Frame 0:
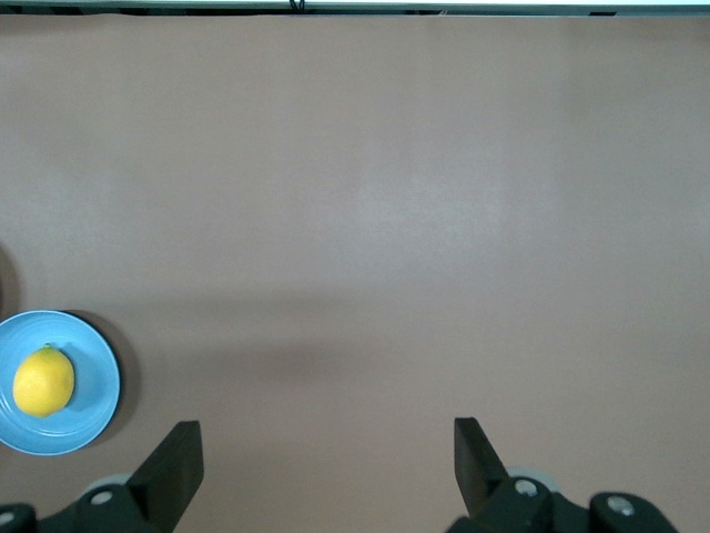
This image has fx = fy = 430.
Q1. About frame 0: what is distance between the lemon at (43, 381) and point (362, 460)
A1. Approximately 42.6 cm.

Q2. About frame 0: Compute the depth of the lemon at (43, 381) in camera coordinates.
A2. About 53.6 cm.

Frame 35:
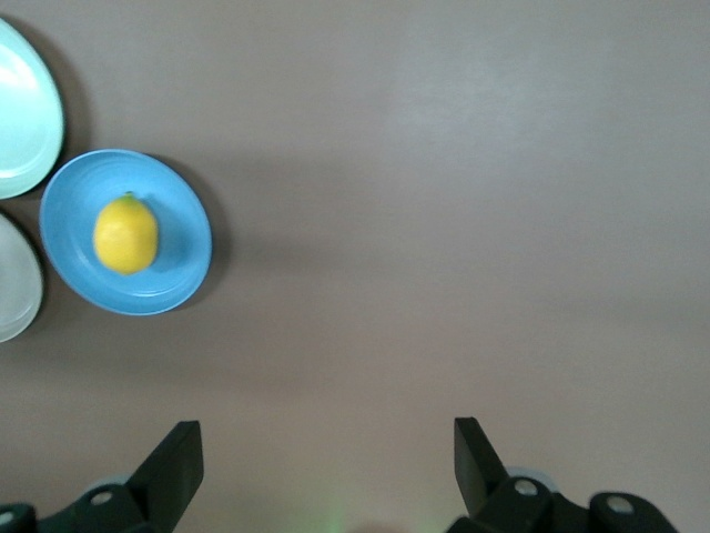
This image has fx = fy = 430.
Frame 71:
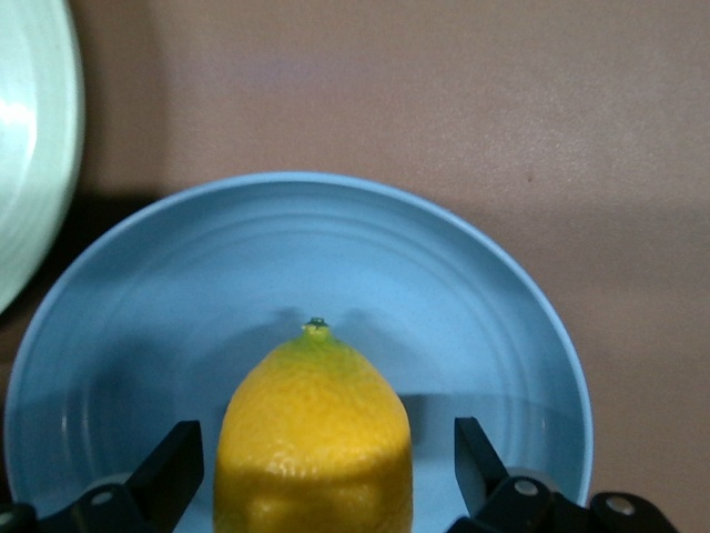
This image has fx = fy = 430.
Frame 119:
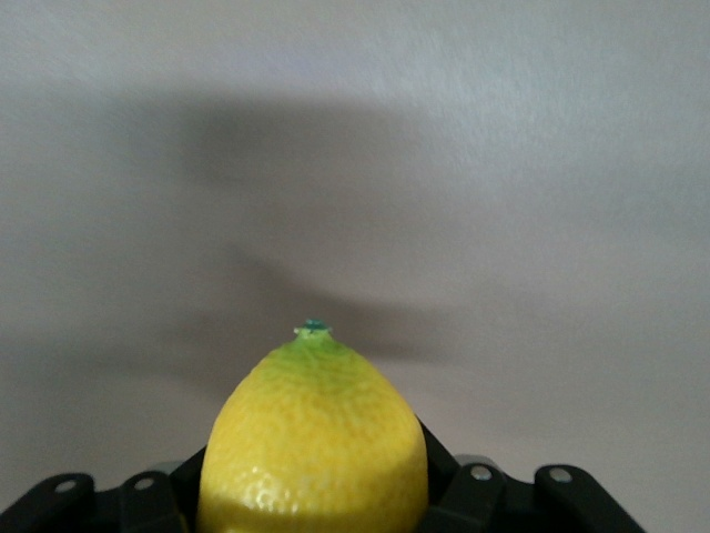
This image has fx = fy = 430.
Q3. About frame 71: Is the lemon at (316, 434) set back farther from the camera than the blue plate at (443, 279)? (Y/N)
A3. N.

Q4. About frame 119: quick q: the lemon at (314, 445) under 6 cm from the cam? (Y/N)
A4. N.

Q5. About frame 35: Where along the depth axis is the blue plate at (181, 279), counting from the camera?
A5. Looks like 52.2 cm.

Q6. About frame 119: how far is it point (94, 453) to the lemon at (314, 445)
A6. My estimate is 22.2 cm.

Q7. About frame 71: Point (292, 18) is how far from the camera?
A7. About 14.1 cm from the camera.

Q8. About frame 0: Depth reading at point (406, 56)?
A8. Maybe 58.2 cm.

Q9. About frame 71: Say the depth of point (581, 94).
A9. 14.6 cm.

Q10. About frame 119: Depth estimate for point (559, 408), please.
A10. Depth: 22.2 cm.

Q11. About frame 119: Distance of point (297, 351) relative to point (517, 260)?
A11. 12.9 cm or so.

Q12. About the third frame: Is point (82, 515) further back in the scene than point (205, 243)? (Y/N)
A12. N.

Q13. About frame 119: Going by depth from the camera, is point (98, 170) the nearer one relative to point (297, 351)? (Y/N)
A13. N.

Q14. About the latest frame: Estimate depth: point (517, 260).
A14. It's roughly 19.8 cm from the lens.

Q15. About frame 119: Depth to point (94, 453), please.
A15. About 24.3 cm.

